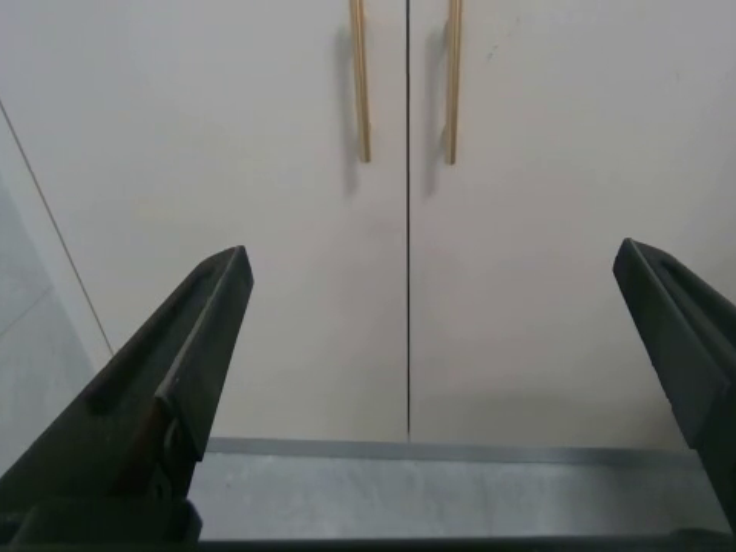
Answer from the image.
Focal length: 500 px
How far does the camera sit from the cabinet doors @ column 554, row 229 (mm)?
526 millimeters

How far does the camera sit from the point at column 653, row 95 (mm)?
438 millimeters

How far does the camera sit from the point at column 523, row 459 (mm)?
839 millimeters

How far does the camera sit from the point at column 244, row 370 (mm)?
695 millimeters

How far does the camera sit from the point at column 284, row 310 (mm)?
628 millimeters

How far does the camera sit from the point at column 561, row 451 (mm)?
823 millimeters

